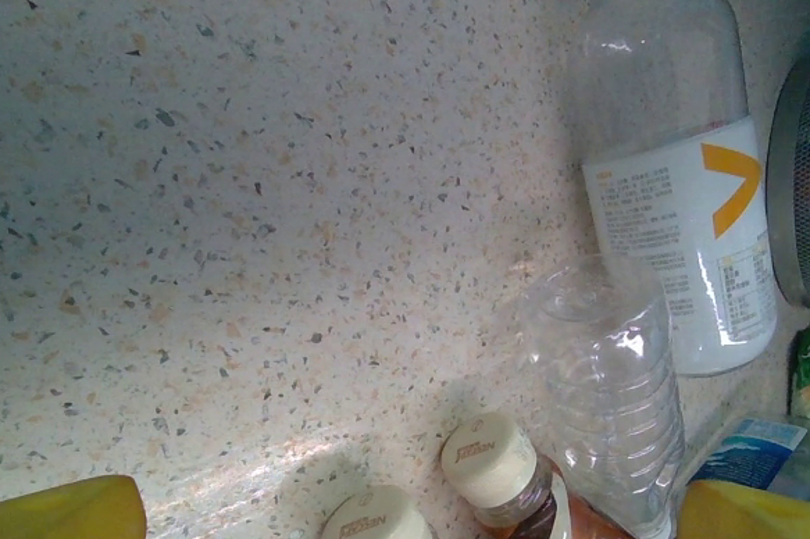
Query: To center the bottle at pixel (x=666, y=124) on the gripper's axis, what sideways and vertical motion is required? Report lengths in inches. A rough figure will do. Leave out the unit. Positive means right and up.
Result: [4, 2]
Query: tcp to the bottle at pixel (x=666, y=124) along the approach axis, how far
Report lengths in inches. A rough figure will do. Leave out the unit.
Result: 6
